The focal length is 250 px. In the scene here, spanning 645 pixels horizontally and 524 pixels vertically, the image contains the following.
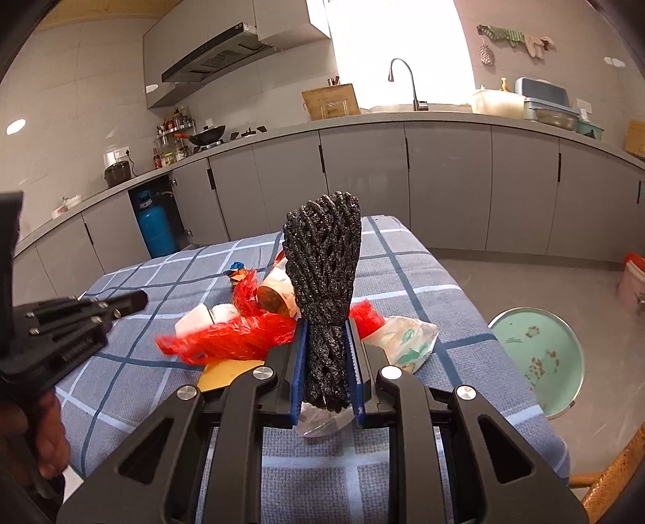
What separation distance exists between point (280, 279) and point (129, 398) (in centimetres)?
26.0

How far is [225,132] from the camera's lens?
73.45 inches

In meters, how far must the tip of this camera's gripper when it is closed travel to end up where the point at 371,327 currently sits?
0.102

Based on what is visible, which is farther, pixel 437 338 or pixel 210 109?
pixel 210 109

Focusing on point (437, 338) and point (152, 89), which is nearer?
point (437, 338)

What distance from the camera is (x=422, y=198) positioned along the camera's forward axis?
1.121m

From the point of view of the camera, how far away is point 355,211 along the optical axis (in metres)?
0.132

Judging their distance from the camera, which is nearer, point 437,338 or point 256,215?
point 437,338

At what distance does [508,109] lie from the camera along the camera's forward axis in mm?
732

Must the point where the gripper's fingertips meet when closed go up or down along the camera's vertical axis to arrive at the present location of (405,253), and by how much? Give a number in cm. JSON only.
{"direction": "up", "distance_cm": 5.5}

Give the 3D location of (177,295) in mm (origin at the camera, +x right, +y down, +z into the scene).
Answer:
(-267, 57, 400)

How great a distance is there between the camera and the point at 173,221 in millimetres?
1788

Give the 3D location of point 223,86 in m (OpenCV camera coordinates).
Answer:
(-0.874, -1.573, 1.644)

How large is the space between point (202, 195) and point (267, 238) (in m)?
1.364

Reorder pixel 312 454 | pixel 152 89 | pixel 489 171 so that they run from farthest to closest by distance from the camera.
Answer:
pixel 152 89
pixel 489 171
pixel 312 454

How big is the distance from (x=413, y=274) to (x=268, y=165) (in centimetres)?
121.2

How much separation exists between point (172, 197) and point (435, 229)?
1948 mm

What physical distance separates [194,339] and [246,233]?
1.508 meters

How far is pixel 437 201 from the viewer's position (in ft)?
3.596

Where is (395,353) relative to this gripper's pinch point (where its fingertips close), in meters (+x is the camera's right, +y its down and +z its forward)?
(0.063, 0.042, 0.075)

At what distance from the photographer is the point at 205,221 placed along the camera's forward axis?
1.716 metres

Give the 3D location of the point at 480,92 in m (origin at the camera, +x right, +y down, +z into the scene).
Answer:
(0.742, -0.813, 0.778)

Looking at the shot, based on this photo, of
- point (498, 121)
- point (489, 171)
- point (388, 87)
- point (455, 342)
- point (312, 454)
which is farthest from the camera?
point (388, 87)

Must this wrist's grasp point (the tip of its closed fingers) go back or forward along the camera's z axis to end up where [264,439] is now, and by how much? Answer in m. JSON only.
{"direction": "forward", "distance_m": 0.041}

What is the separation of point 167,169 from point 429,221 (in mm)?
1847

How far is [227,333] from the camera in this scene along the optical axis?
0.222 m

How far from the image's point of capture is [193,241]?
6.189 feet
